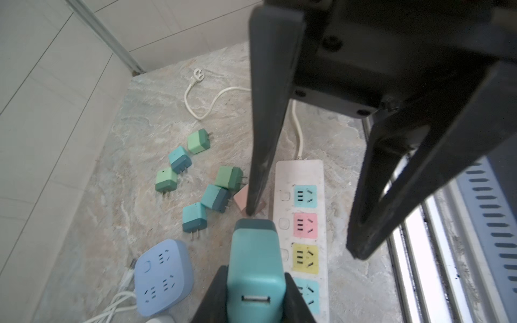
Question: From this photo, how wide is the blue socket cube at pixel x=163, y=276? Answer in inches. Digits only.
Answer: 4.2

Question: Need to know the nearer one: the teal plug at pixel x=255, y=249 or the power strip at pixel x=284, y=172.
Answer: teal plug

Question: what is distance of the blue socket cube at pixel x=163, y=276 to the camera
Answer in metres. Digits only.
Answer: 0.309

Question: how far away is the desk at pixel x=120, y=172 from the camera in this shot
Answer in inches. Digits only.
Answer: 19.5

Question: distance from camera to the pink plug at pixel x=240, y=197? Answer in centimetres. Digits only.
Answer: 32.5

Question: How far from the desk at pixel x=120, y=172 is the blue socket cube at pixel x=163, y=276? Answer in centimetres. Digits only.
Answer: 32.4

